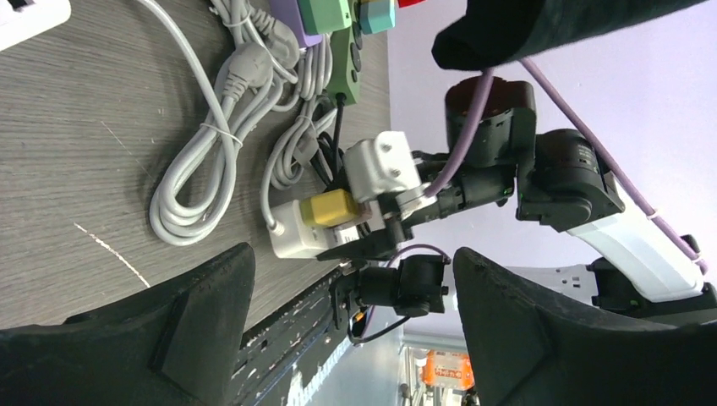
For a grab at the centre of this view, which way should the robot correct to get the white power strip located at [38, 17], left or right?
Left
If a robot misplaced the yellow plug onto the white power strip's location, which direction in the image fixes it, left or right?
Right
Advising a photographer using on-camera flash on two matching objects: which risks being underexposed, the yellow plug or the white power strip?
The yellow plug
